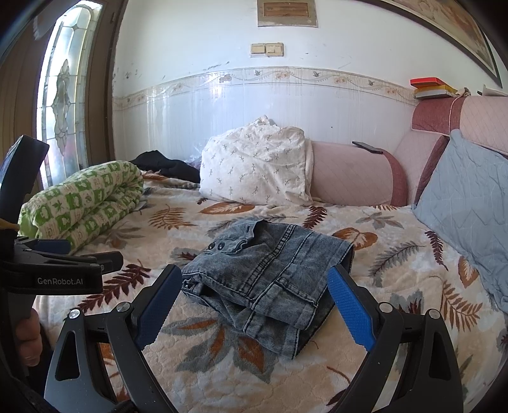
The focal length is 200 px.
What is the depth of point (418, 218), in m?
0.50
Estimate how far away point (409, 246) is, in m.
0.36
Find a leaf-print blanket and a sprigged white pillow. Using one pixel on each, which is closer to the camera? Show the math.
Leaf-print blanket: at (209, 367), depth ≈ 16.2 cm
Sprigged white pillow: at (254, 164), depth ≈ 61.3 cm
Compare the depths: 16.2 < 61.3
Answer: leaf-print blanket
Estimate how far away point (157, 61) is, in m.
0.88
